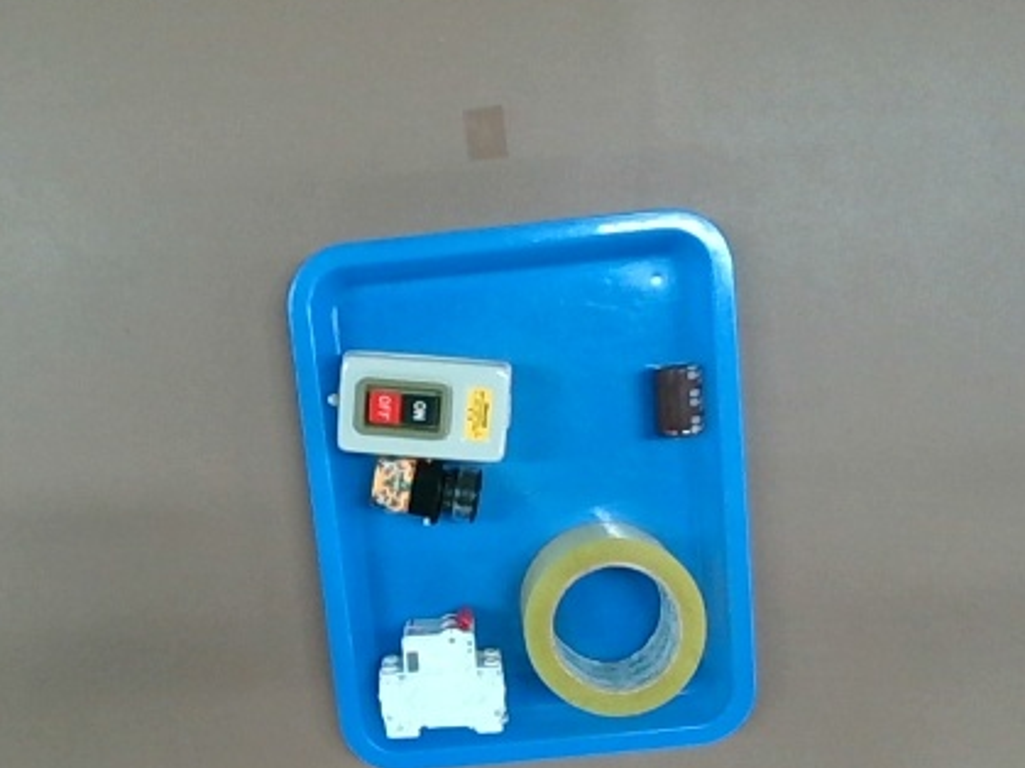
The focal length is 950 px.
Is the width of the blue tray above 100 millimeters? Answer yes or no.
yes
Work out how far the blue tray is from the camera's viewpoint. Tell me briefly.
The depth is 568 millimeters.
